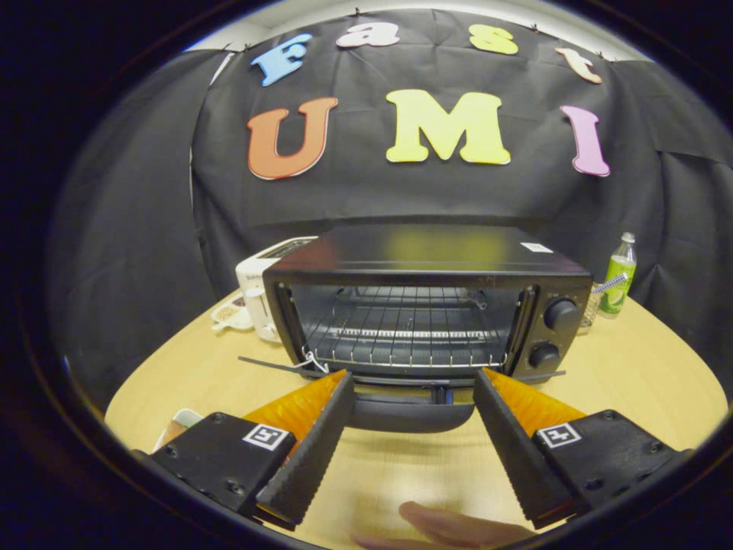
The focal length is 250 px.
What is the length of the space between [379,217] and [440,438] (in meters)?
0.605

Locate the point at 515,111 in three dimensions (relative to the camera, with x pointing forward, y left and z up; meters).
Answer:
(0.513, -0.421, 0.609)

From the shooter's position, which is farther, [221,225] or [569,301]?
[221,225]

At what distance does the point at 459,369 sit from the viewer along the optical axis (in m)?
0.247

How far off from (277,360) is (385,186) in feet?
1.806

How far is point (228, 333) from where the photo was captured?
0.442 m

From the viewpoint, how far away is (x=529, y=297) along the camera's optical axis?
185 mm

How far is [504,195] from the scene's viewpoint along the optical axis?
1.907ft

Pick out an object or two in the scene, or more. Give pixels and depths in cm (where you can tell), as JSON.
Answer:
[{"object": "small dish", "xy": [229, 315], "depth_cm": 49.9}, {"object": "green bottle", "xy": [618, 276]}, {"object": "wooden table", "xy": [645, 374]}, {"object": "black toaster oven", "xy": [424, 305]}, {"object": "white dish", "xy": [182, 418]}, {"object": "wire rack", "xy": [401, 340]}]

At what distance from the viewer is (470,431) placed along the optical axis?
0.191 meters

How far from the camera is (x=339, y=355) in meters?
0.305

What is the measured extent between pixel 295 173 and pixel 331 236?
472 millimetres

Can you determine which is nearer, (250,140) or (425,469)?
(425,469)

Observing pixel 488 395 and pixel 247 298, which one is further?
pixel 247 298

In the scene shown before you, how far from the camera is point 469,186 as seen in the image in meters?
0.599

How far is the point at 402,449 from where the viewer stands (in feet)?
0.613

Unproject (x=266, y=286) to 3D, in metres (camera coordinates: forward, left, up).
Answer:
(0.246, 0.105, -0.012)

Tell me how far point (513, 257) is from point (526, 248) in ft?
0.155
